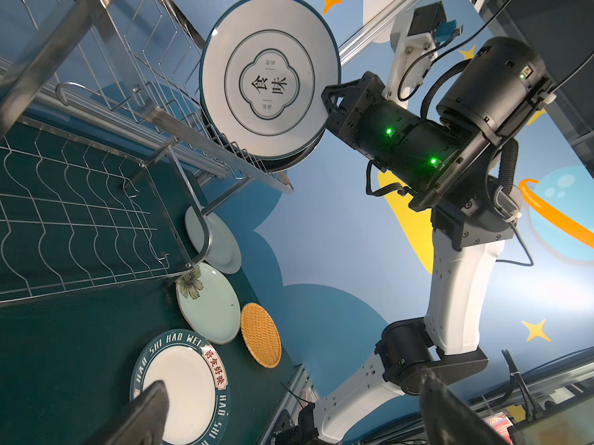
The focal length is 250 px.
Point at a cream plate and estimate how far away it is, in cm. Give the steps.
Pixel: (271, 53)
Edge pixels: (200, 79), (339, 79)
Size in the image = 339 - 200 = 139 px
True size ≈ 19.1 cm
Distance = focal length × true size / size in the image = 250 × 19.1 / 139 = 34.4 cm
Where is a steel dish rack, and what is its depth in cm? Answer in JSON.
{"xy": [48, 187], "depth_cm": 38.5}
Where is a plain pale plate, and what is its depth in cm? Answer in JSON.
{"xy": [224, 257], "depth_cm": 74.3}
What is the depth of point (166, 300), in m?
0.490
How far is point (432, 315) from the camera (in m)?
0.364
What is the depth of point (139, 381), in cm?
36.4
